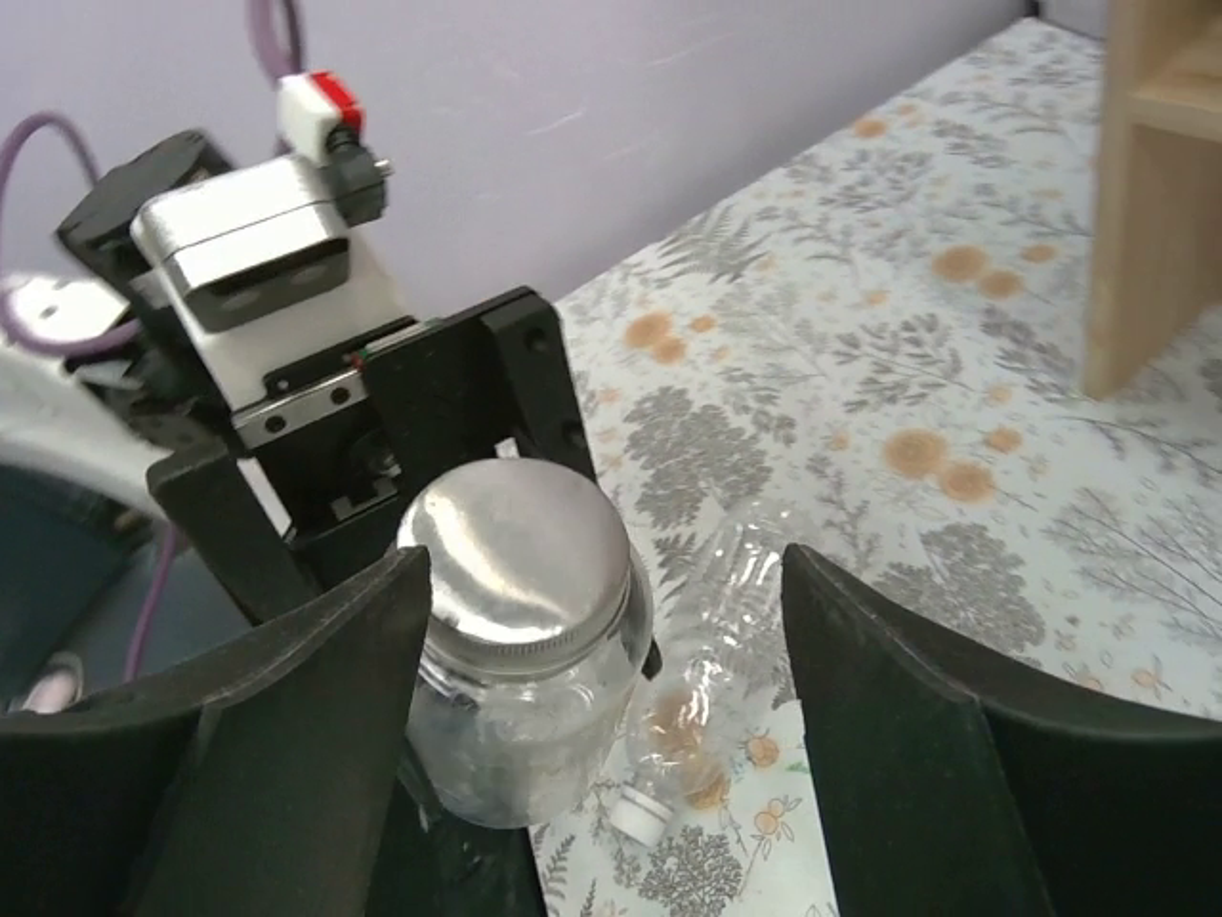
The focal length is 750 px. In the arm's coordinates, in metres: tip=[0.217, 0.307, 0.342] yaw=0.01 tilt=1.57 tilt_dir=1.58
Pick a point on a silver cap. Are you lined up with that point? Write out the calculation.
Silver cap: at (527, 545)
Where the gripper would land, going straight down: (872, 884)
Offset right in the picture: about -0.021 m
Offset up in the picture: about 0.013 m
Picture right, in the arm's axes = (cos(yaw), sin(yaw)) = (cos(0.01), sin(0.01)) = (1.000, 0.010)
Picture up, in the arm's axes = (-sin(yaw), cos(yaw)) = (-0.010, 1.000)
Move = offset right * picture right + offset up * picture up = -0.021 * (1.000, 0.010) + 0.013 * (-0.010, 1.000) = (-0.021, 0.013) m
New position = tip + move = (0.217, 0.307) + (-0.021, 0.013) = (0.196, 0.320) m
Distance to move = sqrt((-0.021)^2 + 0.013^2) = 0.025 m
Lined up (within 0.02 m)? 0.025 >= 0.02, so no
